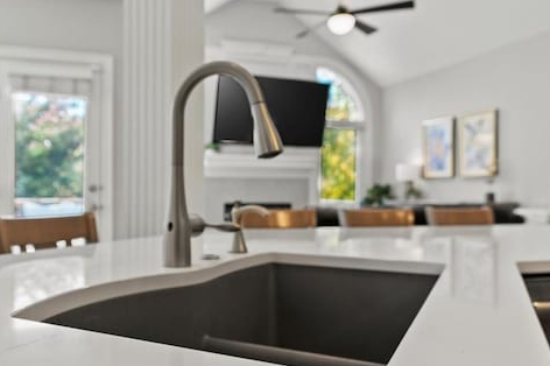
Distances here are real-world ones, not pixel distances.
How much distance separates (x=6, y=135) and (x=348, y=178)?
16.3 ft

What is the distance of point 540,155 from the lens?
536 cm

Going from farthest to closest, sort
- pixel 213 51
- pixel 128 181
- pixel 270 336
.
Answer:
pixel 213 51, pixel 128 181, pixel 270 336

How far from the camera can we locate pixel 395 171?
751 cm

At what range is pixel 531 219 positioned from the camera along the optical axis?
4974 mm

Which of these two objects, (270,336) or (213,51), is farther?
(213,51)

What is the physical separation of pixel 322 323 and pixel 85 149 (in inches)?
158

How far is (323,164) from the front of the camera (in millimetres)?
7807

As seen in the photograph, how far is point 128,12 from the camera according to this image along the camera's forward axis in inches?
81.2

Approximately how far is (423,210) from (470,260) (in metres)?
3.36

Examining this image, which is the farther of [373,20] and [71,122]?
[373,20]

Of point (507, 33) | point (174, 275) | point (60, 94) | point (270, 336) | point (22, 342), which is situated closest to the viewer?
point (22, 342)

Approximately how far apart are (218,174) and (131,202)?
480 centimetres

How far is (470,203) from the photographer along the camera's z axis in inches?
228

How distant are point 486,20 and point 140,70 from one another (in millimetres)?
4679

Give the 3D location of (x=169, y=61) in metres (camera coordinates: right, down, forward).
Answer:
(-0.42, -0.48, 2.05)

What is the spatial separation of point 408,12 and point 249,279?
5.65 metres

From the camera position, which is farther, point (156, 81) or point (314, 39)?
point (314, 39)

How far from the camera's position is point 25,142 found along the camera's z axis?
4483mm

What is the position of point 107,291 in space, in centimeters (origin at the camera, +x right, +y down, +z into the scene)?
(-27, 17, 80)

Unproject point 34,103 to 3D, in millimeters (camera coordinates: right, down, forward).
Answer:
(-2171, -721, 4558)

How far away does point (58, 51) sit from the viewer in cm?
465

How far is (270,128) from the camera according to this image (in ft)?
2.83
